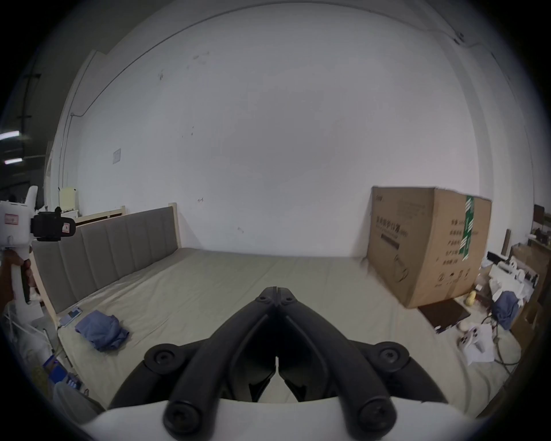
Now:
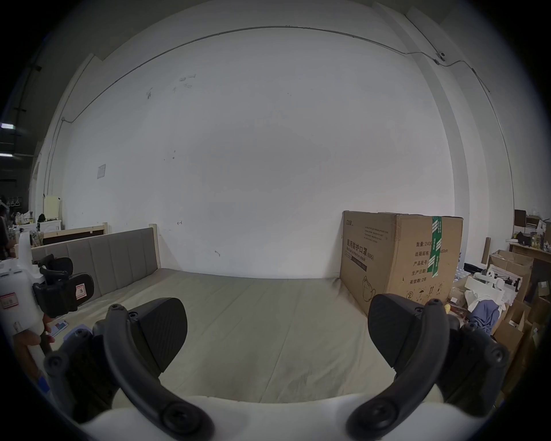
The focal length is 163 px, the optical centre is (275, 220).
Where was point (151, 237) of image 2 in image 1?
[171, 215]
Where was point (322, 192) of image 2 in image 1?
[351, 166]
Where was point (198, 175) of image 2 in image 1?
[219, 150]
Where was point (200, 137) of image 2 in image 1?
[219, 111]
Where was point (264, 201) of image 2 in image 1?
[290, 174]
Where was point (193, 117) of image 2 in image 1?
[211, 93]
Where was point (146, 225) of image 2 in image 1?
[165, 204]
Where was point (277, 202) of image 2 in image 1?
[304, 175]
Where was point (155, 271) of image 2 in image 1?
[175, 251]
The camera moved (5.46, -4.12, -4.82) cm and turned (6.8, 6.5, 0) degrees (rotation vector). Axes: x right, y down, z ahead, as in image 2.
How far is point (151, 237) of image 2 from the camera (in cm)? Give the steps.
Same point in image 1: (171, 215)
Lens distortion: too large to triangulate
Depth by eye ≈ 110.0 cm
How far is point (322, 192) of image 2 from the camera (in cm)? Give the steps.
Same point in image 1: (351, 166)
Lens distortion: too large to triangulate
Depth by eye ≈ 110.7 cm
